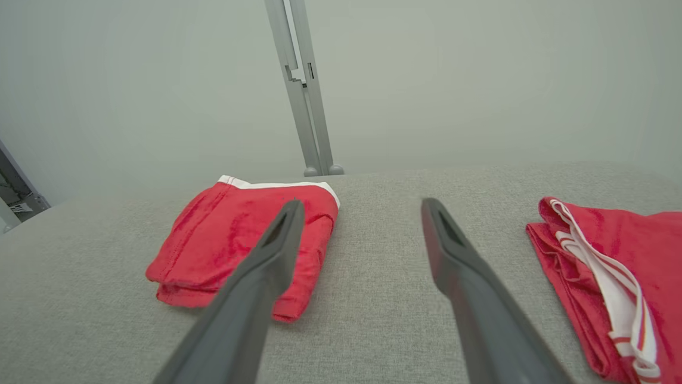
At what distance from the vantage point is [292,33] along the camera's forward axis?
63.8cm

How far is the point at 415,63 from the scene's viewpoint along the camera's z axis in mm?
631

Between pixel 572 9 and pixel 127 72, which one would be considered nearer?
pixel 572 9

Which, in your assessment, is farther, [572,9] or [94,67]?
[94,67]

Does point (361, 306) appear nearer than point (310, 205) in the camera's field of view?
Yes

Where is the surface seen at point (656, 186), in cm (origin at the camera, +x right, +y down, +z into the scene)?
(40.0, -0.7, 34.6)

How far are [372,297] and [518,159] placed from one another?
2.088ft

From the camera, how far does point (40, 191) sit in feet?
3.341

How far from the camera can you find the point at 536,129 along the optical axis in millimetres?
665

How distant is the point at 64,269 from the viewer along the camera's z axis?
358mm

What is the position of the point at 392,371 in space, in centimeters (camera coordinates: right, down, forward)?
(3.6, 12.4, 20.5)

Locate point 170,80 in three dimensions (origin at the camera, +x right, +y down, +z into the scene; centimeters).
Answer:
(-42.6, -27.9, 73.5)

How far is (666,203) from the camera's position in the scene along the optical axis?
12.23 inches

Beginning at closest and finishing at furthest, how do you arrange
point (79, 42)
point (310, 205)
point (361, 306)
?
1. point (361, 306)
2. point (310, 205)
3. point (79, 42)

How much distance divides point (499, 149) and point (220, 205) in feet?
2.140

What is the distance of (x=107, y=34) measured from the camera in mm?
697

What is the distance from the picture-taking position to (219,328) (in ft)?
0.207

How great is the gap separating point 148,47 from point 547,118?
3.135ft

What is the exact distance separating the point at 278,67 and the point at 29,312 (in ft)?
1.931

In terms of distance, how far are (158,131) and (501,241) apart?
875 mm

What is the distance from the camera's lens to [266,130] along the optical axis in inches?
30.24

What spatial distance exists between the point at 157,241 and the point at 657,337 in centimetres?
47.7

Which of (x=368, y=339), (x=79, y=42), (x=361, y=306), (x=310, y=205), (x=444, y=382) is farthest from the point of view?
(x=79, y=42)
